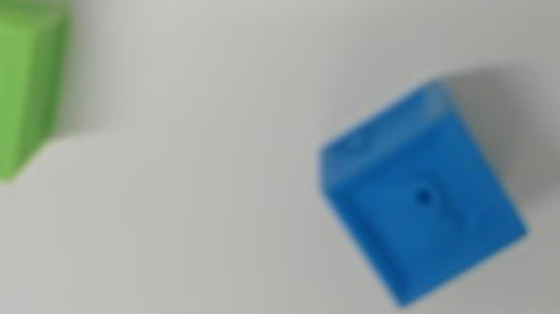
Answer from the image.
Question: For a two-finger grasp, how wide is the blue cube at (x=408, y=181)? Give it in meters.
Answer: approximately 0.052 meters

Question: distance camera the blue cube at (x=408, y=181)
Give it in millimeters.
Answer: approximately 371 millimeters

